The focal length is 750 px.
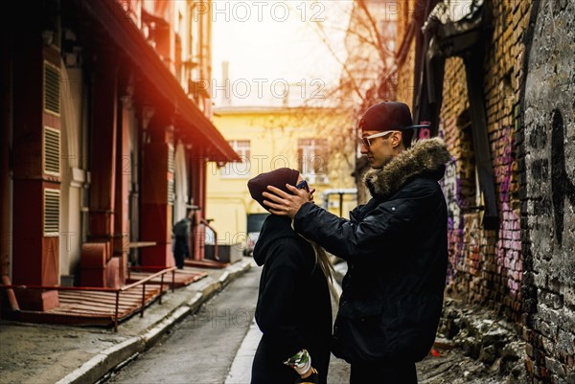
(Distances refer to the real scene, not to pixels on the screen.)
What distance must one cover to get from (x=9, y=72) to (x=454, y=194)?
568 centimetres

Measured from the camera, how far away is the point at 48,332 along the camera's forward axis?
7809 mm

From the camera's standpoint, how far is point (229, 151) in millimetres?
23078

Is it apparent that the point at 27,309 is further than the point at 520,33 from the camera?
Yes

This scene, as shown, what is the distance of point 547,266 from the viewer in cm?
464

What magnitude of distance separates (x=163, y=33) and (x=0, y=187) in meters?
11.9

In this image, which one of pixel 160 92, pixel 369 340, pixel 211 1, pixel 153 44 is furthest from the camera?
pixel 211 1

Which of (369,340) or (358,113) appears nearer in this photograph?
(369,340)

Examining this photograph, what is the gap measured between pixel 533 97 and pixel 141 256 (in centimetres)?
1235

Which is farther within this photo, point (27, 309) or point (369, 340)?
point (27, 309)

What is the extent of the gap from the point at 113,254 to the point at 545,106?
27.8ft

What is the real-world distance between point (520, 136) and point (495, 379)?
1.78 meters

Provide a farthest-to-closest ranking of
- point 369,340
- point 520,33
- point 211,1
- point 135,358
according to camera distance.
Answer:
1. point 211,1
2. point 135,358
3. point 520,33
4. point 369,340

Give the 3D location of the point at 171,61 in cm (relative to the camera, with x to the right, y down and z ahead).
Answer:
(-300, -336, 1939)

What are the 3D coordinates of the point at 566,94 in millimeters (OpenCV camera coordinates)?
(1587, -555, 4270)

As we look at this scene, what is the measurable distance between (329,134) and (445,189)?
11.7 meters

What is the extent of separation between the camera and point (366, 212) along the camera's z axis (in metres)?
3.26

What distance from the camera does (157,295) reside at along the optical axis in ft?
36.5

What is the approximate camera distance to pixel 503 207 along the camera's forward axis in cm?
717

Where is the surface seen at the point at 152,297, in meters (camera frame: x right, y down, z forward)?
(-1.90, 1.49, 10.62)

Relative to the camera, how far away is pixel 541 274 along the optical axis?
4770mm

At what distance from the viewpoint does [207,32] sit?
27.5m

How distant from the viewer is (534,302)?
4.92 m
